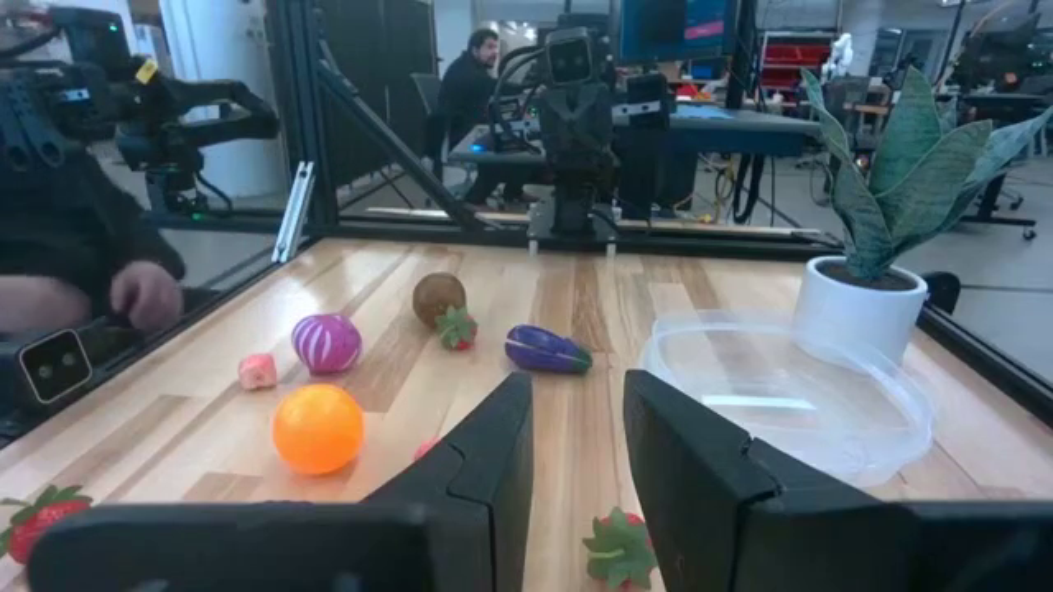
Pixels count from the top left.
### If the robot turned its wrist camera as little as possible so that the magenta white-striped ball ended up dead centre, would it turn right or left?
Left

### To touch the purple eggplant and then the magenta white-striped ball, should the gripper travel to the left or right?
Left

